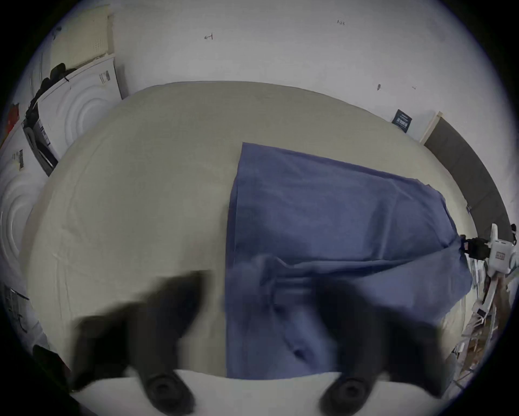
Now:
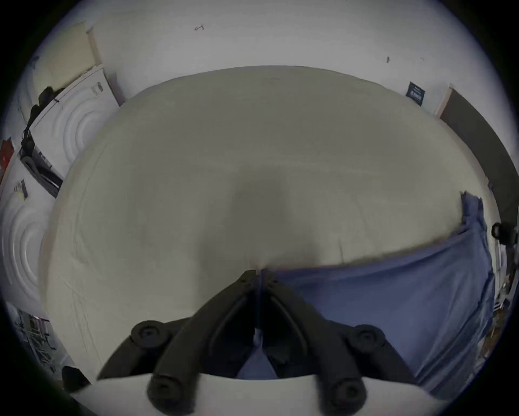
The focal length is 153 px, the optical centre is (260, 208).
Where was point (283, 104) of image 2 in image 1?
[267, 123]
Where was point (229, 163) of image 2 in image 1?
[214, 166]
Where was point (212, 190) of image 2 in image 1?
[198, 185]
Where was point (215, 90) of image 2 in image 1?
[212, 102]
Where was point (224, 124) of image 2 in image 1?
[215, 134]
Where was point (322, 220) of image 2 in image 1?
[279, 215]
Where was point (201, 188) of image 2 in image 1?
[190, 183]
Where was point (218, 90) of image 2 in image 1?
[215, 102]
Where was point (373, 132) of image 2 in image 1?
[342, 153]
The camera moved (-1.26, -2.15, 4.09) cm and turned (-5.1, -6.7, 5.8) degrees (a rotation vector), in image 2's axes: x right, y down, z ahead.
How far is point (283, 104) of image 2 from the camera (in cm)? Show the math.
Same point in image 1: (267, 123)
Lens distortion: too large to triangulate
Depth ≈ 24.2 cm
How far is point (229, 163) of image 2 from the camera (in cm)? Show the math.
Same point in image 1: (214, 166)
Lens distortion: small
Corrected for the turn = (214, 166) rotated by (5.1, 6.7, -5.8) degrees = (227, 156)
Parallax in y = 156 − 163 = -7 px, too small to triangulate
Depth ≈ 16.9 cm
